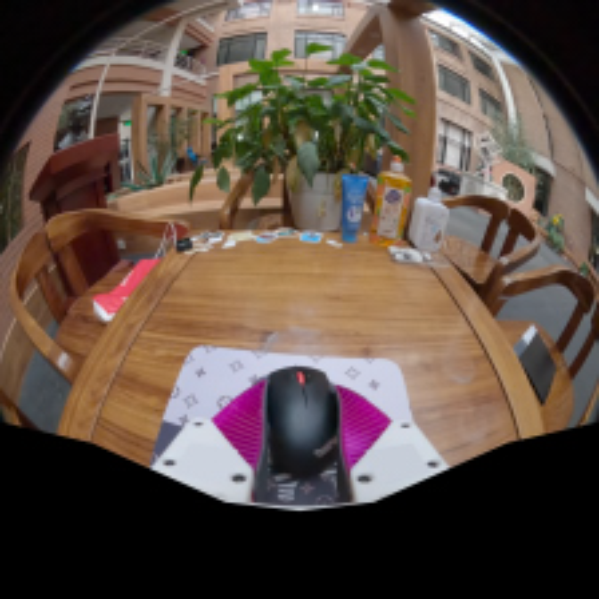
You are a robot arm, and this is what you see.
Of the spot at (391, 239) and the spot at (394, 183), the spot at (391, 239) is lower.
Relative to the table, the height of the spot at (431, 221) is 86 mm.
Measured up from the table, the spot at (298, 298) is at 0 mm.
